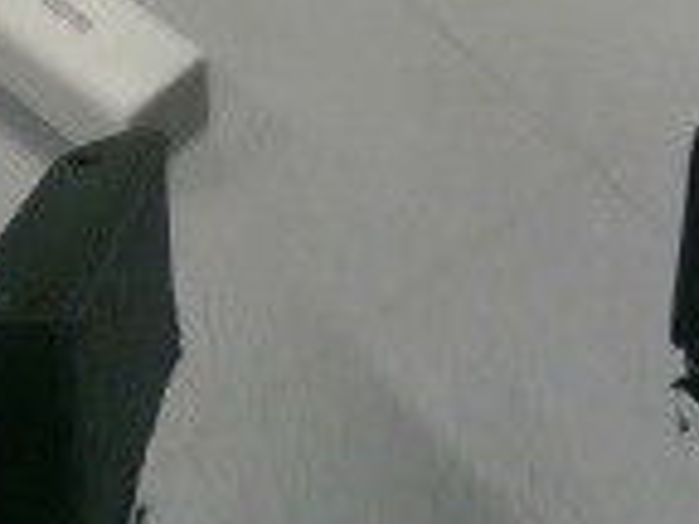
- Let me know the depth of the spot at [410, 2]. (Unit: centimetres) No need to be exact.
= 19
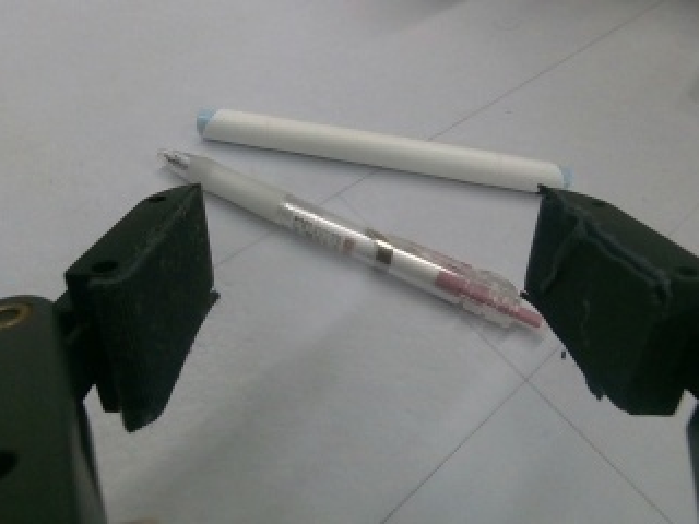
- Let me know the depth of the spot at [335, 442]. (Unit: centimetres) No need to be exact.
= 13
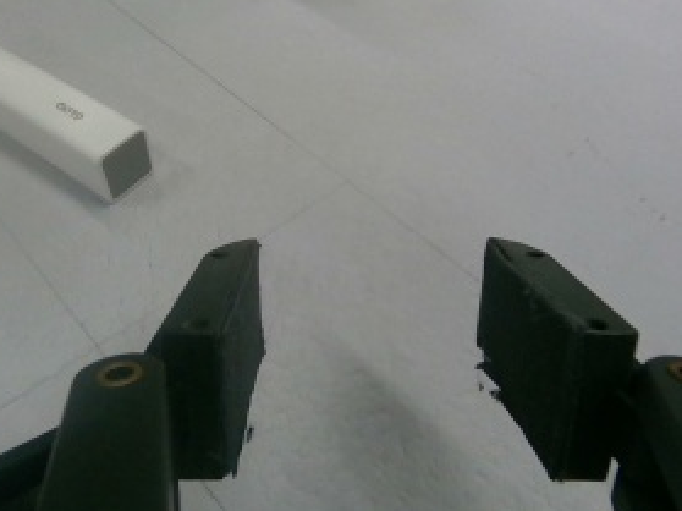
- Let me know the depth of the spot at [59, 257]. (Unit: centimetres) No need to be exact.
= 15
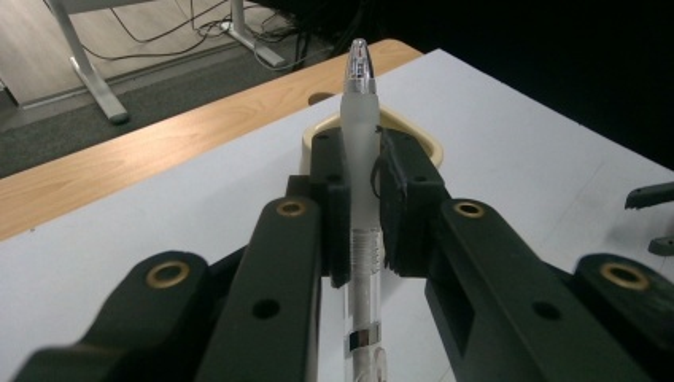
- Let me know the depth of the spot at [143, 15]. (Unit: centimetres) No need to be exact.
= 187
